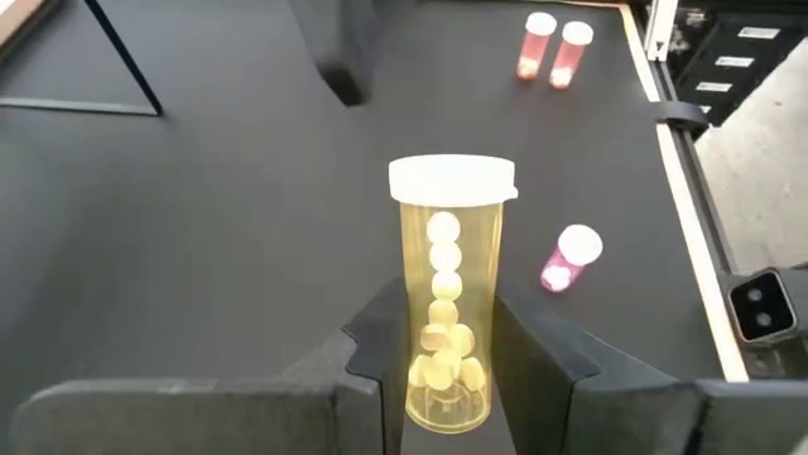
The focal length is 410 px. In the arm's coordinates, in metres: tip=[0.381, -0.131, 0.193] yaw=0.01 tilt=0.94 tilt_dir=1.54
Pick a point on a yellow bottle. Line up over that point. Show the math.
Yellow bottle: pixel (445, 321)
Spot straight below the gripper: (445, 302)
Gap right in the picture ≈ -0.002 m
Gap up in the picture ≈ -0.010 m
Picture right, in the arm's axes = (cos(yaw), sin(yaw)) = (cos(0.01), sin(0.01)) = (1.000, 0.010)
Picture up, in the arm's axes = (-sin(yaw), cos(yaw)) = (-0.010, 1.000)
Move = gap right * picture right + gap up * picture up = -0.002 * (1.000, 0.010) + (-0.010) * (-0.010, 1.000) = (-0.002, -0.010) m
Goal = tip + move = (0.381, -0.131) + (-0.002, -0.010) = (0.379, -0.141) m
Length of the move = sqrt((-0.002)^2 + (-0.010)^2) = 0.010 m
Lined up already (within 0.02 m)? 0.010 < 0.02, so yes
